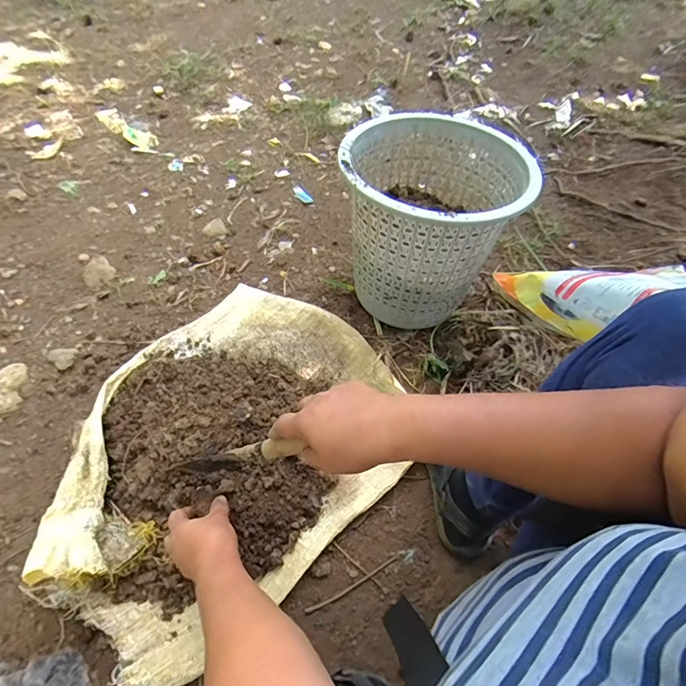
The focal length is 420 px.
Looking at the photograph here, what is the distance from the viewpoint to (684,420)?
0.260 m

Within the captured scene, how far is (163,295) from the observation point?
2.727 feet

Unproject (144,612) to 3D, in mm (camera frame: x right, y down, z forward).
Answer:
(-259, 353, 553)

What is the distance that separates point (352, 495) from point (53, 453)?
47.9cm

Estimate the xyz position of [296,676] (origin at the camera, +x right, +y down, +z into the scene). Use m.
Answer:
(-0.032, 0.231, 0.293)

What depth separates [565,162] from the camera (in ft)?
3.764

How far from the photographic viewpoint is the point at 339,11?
1718 millimetres

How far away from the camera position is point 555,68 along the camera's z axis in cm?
147.4

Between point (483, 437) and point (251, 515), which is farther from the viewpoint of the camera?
point (251, 515)

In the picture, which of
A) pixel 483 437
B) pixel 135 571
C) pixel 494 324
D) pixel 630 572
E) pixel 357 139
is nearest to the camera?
pixel 630 572

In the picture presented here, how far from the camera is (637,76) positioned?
1415 millimetres

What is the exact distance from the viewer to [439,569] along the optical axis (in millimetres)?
615

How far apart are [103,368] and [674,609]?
0.792m

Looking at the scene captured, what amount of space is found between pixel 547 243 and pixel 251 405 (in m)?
0.754

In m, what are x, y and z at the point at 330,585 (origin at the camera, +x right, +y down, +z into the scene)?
(-0.018, 0.342, 0.597)

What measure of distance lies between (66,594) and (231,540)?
0.281 metres

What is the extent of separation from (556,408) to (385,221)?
39.0cm

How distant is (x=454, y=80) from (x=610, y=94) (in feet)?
1.601

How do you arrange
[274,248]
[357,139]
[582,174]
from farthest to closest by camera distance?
[582,174] → [274,248] → [357,139]

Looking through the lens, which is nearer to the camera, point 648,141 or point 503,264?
point 503,264

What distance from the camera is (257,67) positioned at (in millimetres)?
1419

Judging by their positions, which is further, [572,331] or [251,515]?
[572,331]

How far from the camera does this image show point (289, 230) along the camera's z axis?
0.950 meters
